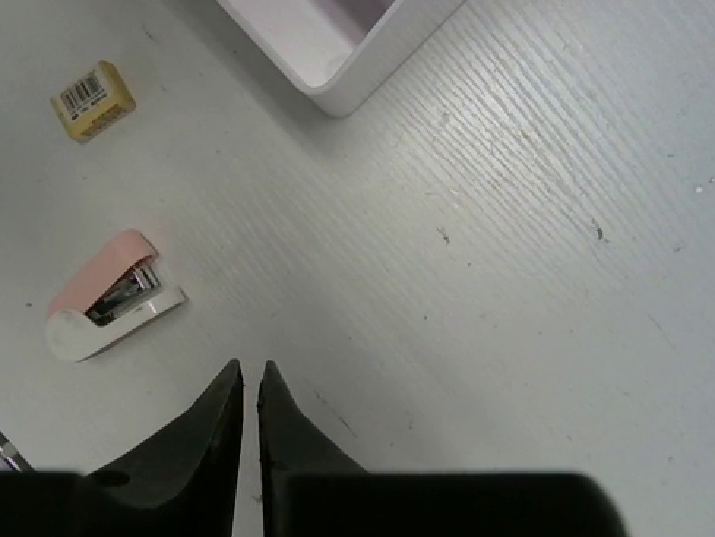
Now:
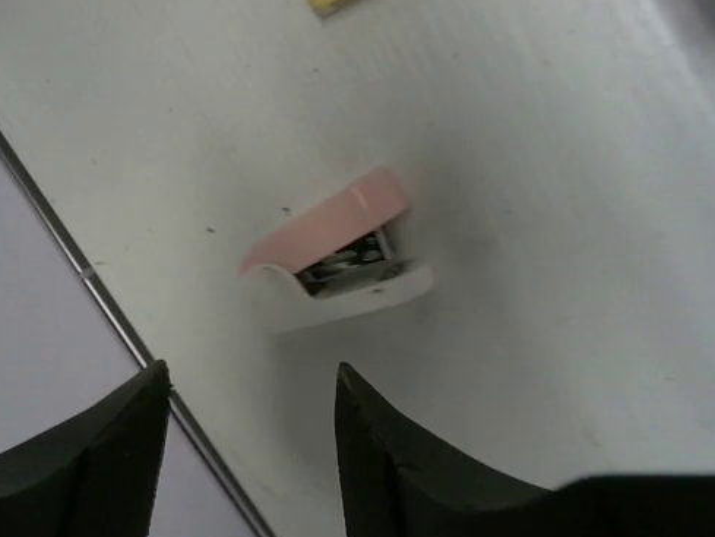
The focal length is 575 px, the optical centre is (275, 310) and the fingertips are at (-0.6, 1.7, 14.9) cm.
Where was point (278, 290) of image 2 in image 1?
[74, 327]
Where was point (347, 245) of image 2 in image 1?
[114, 283]
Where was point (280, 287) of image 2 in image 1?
[75, 324]
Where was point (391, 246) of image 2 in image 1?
[152, 280]
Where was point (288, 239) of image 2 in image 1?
[72, 288]
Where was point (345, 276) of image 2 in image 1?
[119, 307]
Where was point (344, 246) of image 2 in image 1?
[112, 284]
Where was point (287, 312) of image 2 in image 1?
[82, 342]
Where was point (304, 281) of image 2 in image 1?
[92, 318]
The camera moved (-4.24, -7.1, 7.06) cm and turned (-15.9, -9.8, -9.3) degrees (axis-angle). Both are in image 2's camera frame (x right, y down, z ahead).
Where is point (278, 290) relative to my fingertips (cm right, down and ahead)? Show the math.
In image 1: (74, 327)
Lens distortion: small
Corrected for the turn = (74, 327) rotated by (15.9, 9.8, 9.3) degrees = (187, 142)
Parallax in y = 142 - 290 = -148 px
Pixels from centre = 142 - 310 = -168 px
Depth = (focal length × move down - pixels from centre × move ahead) / parallax = (575 × (-7.1) - (-168) × 7.06) / (-148) = (-4082.5 - (-1186.08)) / (-148) = -2896.42 / (-148) = 19.6 cm
Right of the camera = (x - centre x) × depth / focal length = (278 - 275) × 19.6 / 575 = 0.1 cm
Down from the camera = (y - centre y) × depth / focal length = (290 - 310) × 19.6 / 575 = -0.7 cm
From the fingertips = (right, down, depth) - fingertips = (0.1, -0.7, 19.6) - (-0.6, 1.7, 14.9) = (0.7, -2.4, 4.7) cm
Is that point where the fingertips would close? no
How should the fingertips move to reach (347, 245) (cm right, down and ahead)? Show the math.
In image 1: (114, 283)
Lens distortion: small
Corrected for the turn = (114, 283) rotated by (15.9, 9.8, 9.3) degrees = (230, 102)
Parallax in y = 102 - 245 = -143 px
Pixels from centre = 102 - 310 = -208 px
Depth = (focal length × move down - pixels from centre × move ahead) / parallax = (575 × (-7.1) - (-208) × 7.06) / (-143) = (-4082.5 - (-1468.48)) / (-143) = -2614.02 / (-143) = 18.3 cm
Right of the camera = (x - centre x) × depth / focal length = (347 - 275) × 18.3 / 575 = 2.3 cm
Down from the camera = (y - centre y) × depth / focal length = (245 - 310) × 18.3 / 575 = -2.1 cm
From the fingertips = (right, down, depth) - fingertips = (2.3, -2.1, 18.3) - (-0.6, 1.7, 14.9) = (2.9, -3.8, 3.4) cm
Is that point where the fingertips would close? no
